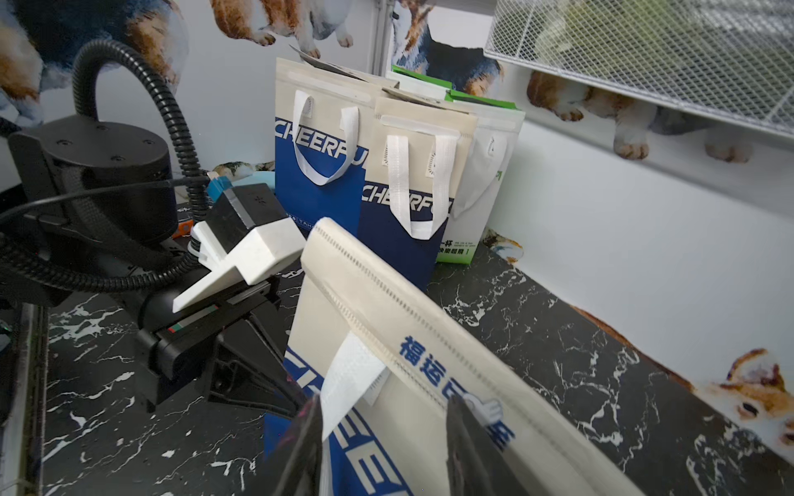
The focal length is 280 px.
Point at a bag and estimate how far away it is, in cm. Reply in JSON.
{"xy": [423, 135], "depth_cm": 31.7}
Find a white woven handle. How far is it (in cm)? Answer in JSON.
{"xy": [348, 122], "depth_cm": 40.8}
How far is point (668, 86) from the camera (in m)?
0.30
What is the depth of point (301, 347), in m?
0.16
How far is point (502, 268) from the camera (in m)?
0.57
